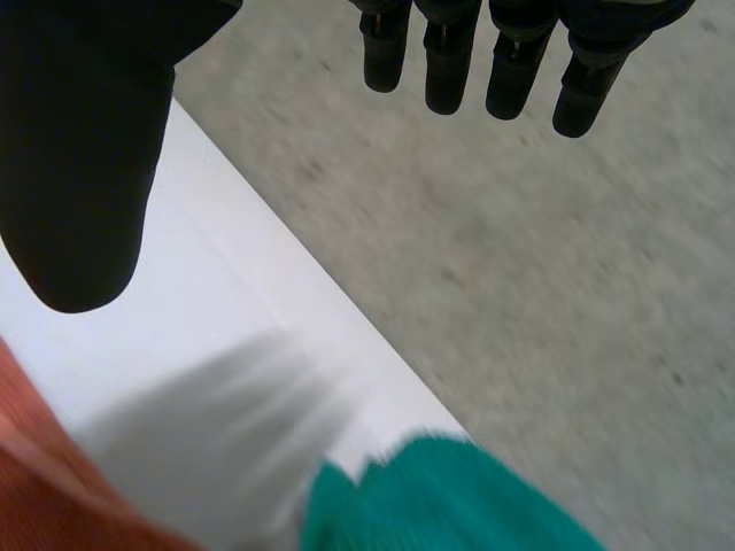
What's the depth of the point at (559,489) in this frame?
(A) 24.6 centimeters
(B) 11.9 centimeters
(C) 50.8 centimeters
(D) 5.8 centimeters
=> (C) 50.8 centimeters
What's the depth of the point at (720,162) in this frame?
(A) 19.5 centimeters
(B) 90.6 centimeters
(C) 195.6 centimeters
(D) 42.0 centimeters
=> (D) 42.0 centimeters
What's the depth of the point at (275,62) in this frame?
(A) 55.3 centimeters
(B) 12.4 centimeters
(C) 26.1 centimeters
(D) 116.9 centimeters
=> (A) 55.3 centimeters
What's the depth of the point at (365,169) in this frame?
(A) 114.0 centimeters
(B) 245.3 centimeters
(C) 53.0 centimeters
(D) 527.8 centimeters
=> (C) 53.0 centimeters
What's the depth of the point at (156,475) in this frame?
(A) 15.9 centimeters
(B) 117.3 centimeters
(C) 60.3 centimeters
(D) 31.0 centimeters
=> (D) 31.0 centimeters
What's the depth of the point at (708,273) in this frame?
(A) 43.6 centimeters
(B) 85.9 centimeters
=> (A) 43.6 centimeters
